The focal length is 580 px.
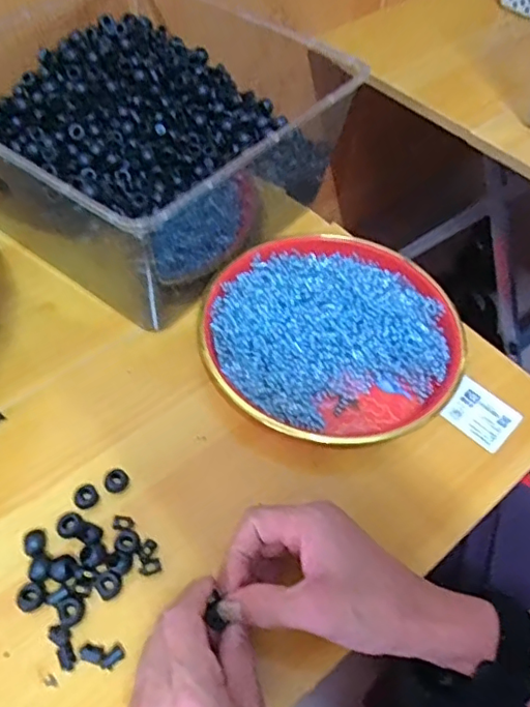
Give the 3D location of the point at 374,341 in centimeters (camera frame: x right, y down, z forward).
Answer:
(9.0, -1.0, 47.8)

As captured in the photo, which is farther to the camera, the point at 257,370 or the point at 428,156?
the point at 428,156

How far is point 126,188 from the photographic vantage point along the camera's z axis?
520 mm

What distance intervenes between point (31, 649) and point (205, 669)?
13.0 cm

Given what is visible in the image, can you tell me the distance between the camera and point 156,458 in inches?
16.98

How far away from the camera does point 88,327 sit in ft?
1.622

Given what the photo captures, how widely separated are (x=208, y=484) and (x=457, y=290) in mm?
854

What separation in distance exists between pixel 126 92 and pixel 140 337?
23.6cm

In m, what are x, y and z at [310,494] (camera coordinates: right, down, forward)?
(0.033, 0.104, 0.423)

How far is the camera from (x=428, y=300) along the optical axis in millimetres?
504

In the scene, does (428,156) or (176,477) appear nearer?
(176,477)

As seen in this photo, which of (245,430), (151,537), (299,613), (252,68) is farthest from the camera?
(252,68)

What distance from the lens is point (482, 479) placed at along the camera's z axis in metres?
0.438

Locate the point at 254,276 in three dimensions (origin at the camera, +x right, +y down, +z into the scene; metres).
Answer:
(-0.009, -0.066, 0.498)

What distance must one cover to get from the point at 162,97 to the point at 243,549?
0.428 meters

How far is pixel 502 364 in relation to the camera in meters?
0.502

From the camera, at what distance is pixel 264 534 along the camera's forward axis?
0.342 metres

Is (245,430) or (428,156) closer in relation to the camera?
(245,430)

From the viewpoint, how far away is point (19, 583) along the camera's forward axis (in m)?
0.365

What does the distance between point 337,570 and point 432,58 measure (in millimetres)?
735

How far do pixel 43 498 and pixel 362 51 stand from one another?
0.773 m

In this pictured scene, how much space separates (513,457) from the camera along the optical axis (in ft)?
1.482

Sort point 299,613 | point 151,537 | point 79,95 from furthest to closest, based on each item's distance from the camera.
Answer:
point 79,95
point 151,537
point 299,613
